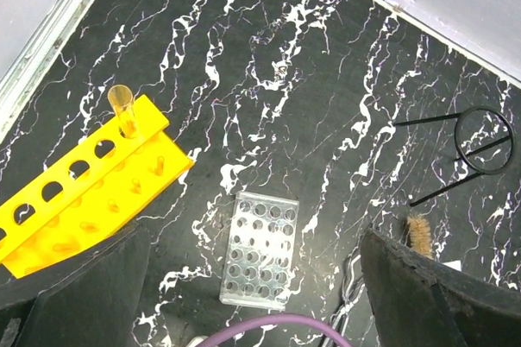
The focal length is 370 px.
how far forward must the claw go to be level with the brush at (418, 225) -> 20.3 centimetres.
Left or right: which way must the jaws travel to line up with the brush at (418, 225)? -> Right.
